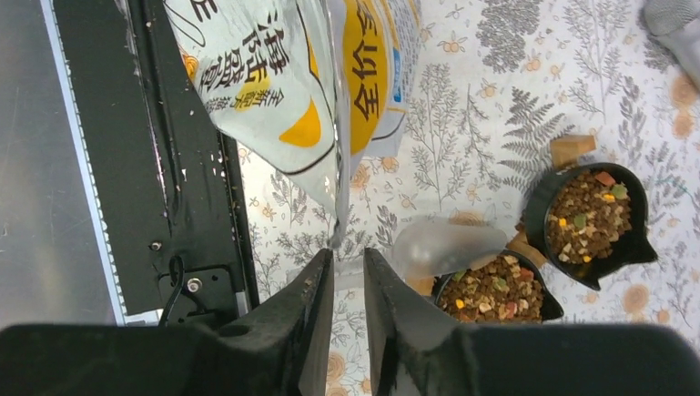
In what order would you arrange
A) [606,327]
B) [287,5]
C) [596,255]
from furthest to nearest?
[596,255], [287,5], [606,327]

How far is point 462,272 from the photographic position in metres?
0.403

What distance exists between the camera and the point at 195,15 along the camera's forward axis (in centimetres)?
22.5

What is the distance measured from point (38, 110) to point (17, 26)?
0.070m

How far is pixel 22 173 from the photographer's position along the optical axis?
356 mm

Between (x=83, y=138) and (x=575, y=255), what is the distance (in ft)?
1.709

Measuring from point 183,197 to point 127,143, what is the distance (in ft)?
0.229

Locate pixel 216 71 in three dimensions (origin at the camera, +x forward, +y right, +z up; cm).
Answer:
(22.8, -7.7, 7.3)

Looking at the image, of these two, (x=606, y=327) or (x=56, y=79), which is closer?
(x=606, y=327)

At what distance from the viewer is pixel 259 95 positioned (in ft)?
0.609

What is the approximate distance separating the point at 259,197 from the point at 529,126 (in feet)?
0.999

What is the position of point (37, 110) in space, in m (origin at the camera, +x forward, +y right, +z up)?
(0.351, -0.280, 0.078)

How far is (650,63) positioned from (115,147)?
583mm

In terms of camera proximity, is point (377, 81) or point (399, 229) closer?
point (377, 81)

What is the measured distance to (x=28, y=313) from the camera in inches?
14.78

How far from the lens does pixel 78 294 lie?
38.1 centimetres

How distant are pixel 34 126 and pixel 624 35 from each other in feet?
2.009

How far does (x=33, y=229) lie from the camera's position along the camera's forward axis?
0.365m

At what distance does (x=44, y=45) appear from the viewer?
34.4cm

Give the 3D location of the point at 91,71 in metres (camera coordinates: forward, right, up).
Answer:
(0.353, -0.233, 0.114)

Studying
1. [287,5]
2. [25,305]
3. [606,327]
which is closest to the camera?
[606,327]

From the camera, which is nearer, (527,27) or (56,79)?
(56,79)

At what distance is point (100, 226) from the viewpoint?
1.231 feet
